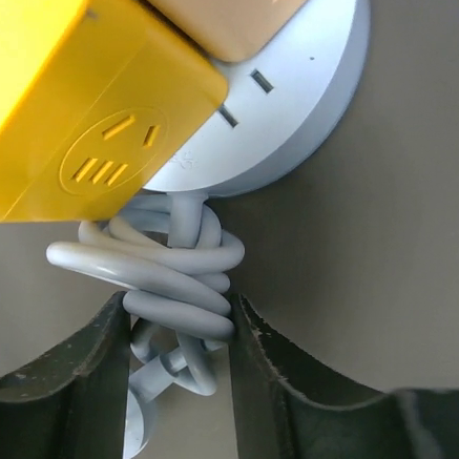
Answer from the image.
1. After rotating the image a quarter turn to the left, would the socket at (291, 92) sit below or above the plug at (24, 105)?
Above
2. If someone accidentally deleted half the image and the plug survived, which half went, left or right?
Right
